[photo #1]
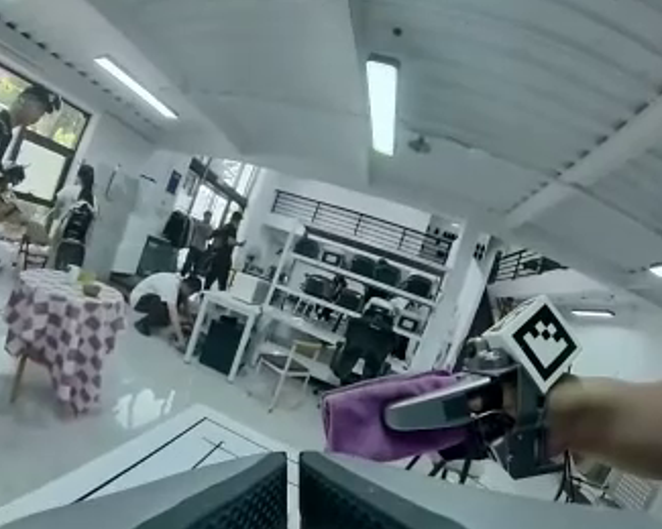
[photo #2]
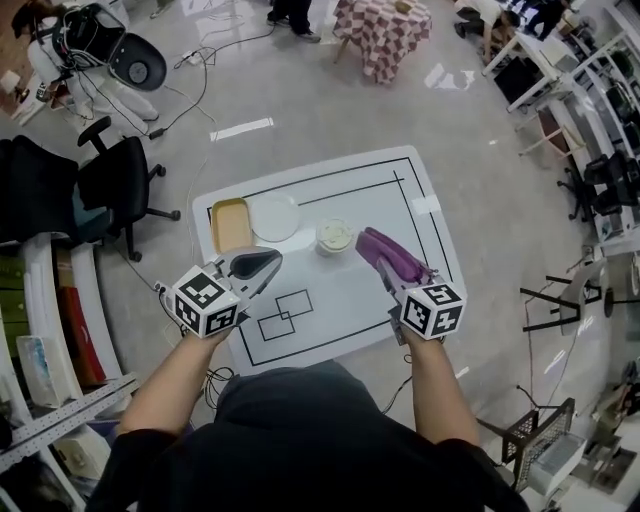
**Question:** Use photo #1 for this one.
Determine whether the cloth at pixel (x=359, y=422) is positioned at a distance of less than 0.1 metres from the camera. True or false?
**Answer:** False.

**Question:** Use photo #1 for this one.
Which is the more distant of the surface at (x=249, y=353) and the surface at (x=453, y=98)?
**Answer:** surface at (x=249, y=353)

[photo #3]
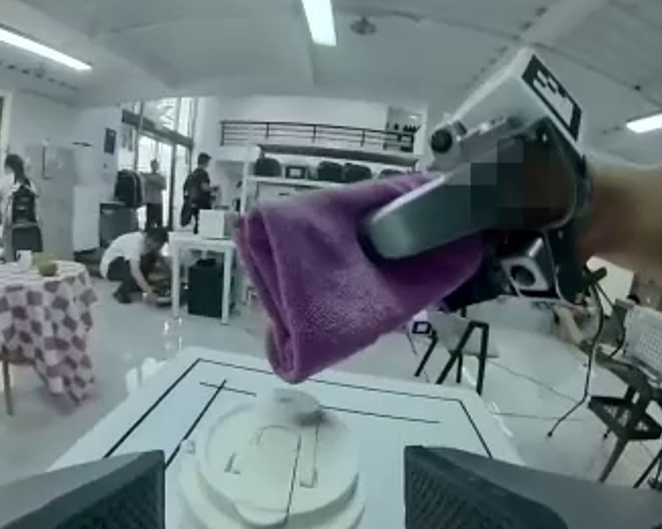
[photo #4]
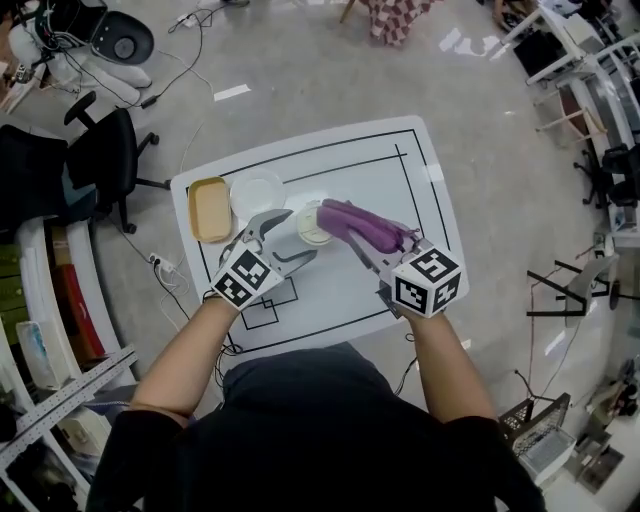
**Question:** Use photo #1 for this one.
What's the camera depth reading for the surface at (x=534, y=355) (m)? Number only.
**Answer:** 0.24

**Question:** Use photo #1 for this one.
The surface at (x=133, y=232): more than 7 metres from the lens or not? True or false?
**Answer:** False.

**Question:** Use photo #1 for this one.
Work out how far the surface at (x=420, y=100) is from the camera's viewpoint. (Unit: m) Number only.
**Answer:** 2.59

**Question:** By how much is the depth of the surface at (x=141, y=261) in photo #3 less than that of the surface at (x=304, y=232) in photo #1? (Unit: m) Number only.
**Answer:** 1.14

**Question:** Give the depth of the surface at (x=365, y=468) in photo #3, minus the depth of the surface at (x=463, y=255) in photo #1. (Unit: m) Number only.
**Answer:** -3.71

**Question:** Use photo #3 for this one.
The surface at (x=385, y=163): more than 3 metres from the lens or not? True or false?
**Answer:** True.

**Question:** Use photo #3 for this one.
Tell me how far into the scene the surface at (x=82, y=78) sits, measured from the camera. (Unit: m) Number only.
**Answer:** 3.38

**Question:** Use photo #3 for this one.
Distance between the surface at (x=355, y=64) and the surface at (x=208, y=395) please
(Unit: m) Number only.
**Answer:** 4.01

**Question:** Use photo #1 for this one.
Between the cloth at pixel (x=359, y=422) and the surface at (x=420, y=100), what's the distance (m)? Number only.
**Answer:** 2.91

